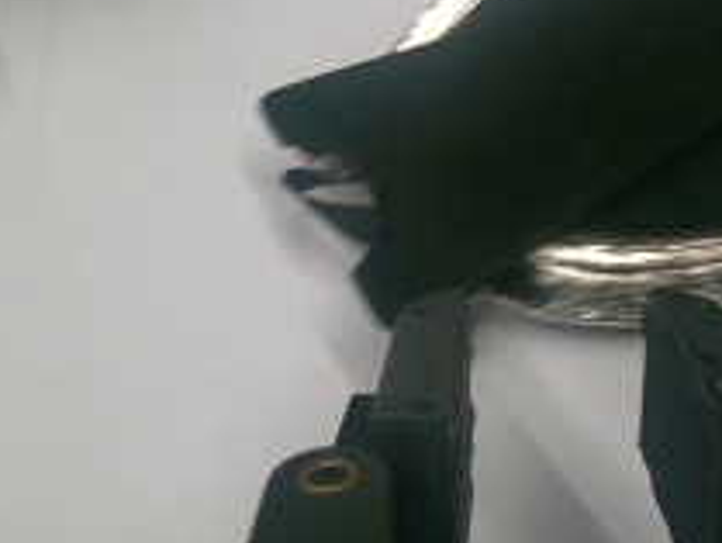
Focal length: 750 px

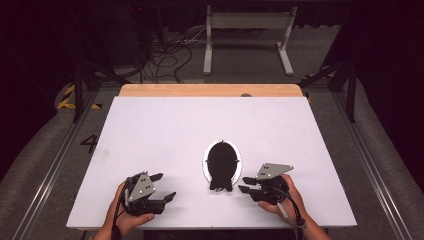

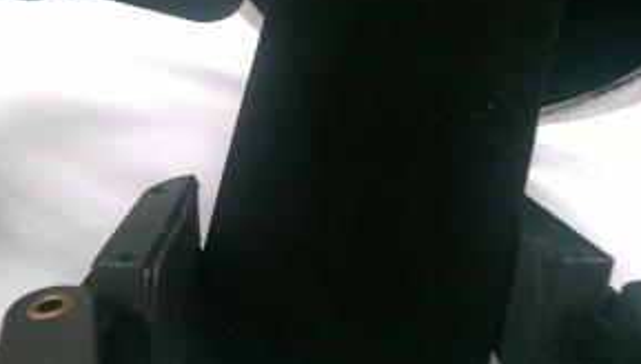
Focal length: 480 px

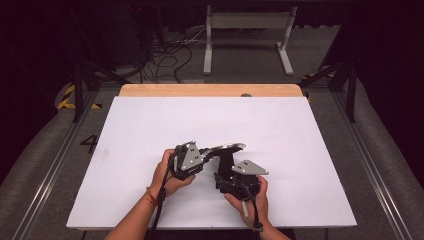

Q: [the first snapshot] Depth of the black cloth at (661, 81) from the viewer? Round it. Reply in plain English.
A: Roughly 0.16 m from the viewpoint.
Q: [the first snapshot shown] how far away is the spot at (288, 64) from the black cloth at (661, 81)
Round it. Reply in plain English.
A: roughly 0.09 m
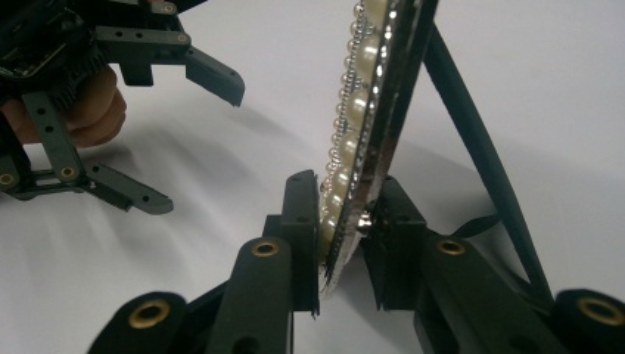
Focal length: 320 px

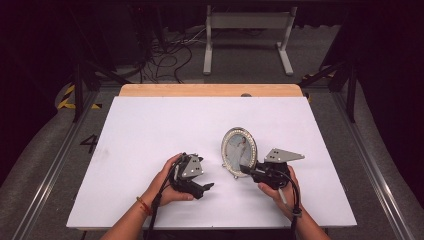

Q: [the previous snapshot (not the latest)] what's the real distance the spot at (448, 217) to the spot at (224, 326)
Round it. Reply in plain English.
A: That's roughly 0.15 m.
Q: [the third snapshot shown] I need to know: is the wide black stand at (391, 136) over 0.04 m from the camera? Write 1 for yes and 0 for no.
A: 1
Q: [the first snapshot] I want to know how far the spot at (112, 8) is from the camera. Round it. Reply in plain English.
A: 0.23 m.
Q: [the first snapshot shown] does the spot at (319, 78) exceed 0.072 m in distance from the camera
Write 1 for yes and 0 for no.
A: 1
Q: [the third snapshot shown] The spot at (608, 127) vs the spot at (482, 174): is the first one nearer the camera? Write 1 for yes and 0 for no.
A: 0
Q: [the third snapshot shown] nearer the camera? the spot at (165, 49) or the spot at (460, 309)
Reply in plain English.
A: The spot at (460, 309) is nearer.
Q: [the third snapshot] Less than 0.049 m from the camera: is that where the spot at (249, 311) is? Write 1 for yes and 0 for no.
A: 0
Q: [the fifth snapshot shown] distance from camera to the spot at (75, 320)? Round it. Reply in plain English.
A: Somewhere near 0.17 m.
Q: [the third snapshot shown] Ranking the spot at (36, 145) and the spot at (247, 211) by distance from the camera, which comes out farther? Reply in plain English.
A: The spot at (36, 145) is further away.
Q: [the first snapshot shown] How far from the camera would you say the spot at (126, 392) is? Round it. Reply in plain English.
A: The spot at (126, 392) sits about 0.15 m away.
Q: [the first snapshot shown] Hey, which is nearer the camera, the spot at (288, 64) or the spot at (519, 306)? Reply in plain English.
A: The spot at (519, 306).
